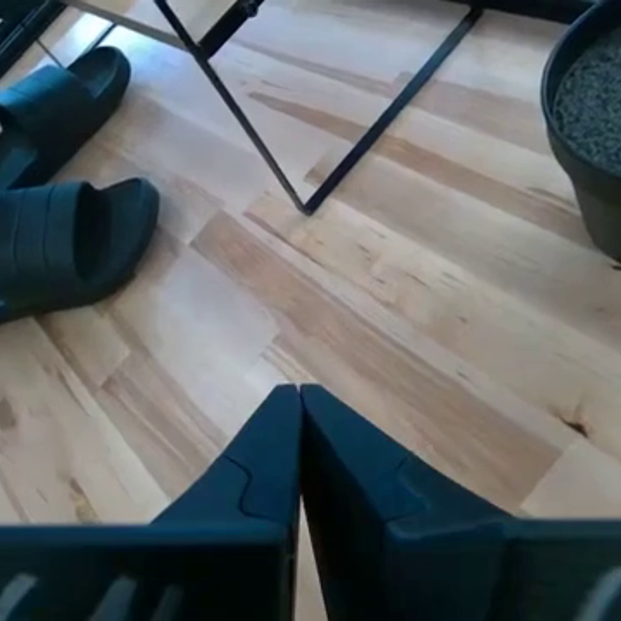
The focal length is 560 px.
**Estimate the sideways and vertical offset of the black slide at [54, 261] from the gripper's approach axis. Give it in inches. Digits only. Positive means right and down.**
(-6.4, 2.2)

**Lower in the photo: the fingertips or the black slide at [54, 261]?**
the fingertips

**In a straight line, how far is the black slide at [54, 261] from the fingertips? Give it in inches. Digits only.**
14.3

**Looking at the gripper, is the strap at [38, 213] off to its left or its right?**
left

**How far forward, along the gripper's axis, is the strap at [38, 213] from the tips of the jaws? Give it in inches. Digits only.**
13.5

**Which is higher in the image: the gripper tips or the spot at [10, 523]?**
the gripper tips

